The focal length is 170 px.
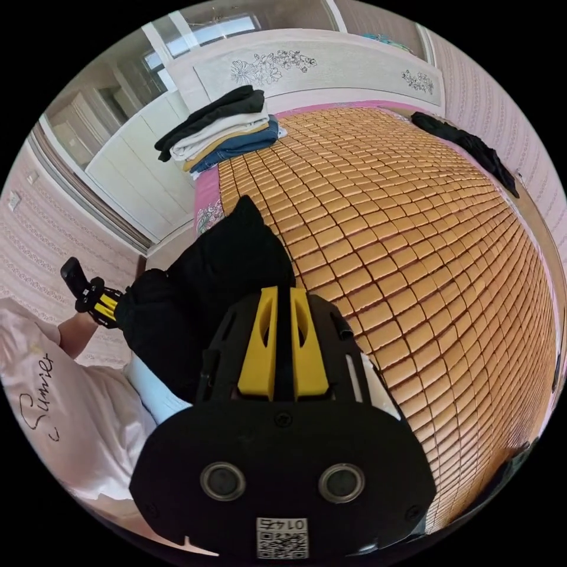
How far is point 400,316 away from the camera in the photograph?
183mm

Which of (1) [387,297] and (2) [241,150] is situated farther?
(2) [241,150]

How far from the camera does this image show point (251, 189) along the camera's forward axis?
334 mm

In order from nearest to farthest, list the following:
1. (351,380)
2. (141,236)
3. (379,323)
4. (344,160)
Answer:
(351,380) → (379,323) → (344,160) → (141,236)

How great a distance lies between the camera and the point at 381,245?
0.222 meters

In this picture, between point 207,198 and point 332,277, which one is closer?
point 332,277

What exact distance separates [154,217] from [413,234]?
5.639 ft

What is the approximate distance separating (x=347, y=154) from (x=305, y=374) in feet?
1.635

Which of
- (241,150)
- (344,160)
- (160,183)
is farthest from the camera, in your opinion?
(160,183)

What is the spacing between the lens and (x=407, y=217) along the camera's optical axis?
23.3 centimetres

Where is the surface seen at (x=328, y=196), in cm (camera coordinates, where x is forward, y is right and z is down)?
(28.0, 8.1, -17.5)

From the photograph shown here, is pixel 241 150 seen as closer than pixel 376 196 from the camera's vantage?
No

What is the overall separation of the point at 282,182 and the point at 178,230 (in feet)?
4.822

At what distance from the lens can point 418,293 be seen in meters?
0.186

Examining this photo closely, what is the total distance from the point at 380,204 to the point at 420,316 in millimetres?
206

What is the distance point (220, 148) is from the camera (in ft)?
1.298

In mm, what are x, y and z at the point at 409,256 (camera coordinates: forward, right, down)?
(208, 187, -51)

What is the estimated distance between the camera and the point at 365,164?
30.6 cm

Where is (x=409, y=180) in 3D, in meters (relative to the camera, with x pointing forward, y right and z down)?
(0.264, 0.281, -0.246)

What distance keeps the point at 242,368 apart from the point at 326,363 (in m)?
0.036

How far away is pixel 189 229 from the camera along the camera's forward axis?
134.2 cm

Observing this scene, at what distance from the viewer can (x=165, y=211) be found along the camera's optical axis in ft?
3.660

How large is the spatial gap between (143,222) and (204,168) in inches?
47.37
